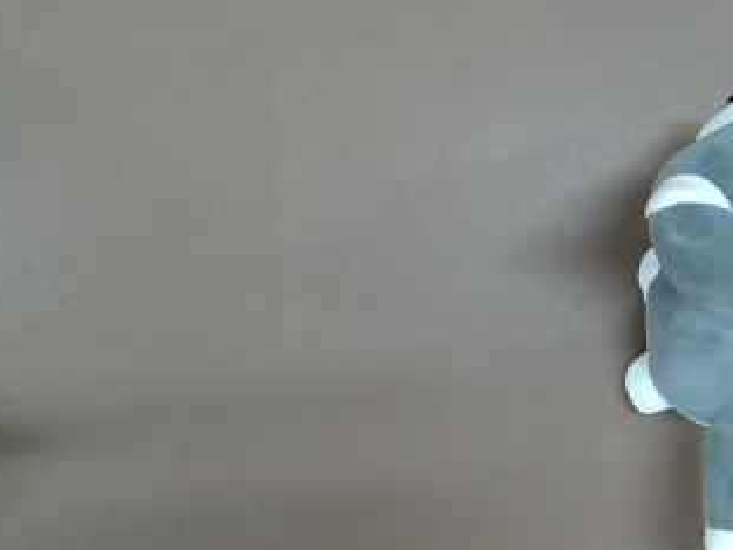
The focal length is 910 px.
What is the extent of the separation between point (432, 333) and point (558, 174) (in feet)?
0.44

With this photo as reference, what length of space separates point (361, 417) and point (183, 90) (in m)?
0.24

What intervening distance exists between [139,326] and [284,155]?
0.15m

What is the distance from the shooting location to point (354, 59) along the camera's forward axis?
1.991 feet

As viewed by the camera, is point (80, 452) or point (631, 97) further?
point (80, 452)

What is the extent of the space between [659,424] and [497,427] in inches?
4.31

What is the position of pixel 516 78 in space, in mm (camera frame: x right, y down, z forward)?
(99, -128, 595)

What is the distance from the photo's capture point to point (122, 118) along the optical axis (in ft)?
2.05

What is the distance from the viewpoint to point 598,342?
0.59 metres

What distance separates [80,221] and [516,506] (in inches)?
13.67

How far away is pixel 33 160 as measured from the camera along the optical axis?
0.63 meters

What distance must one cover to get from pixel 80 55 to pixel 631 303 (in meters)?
0.40

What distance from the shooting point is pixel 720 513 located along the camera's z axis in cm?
48.6

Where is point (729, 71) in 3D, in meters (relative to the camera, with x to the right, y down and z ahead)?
(0.237, -0.133, 0.580)

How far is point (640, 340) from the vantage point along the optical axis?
58.9cm

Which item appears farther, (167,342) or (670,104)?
(167,342)

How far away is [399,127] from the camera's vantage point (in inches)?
23.80

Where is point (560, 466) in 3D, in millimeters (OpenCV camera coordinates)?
(132, 130, 596)

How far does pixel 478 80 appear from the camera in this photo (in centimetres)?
59.8

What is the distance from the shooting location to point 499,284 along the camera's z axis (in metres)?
0.60
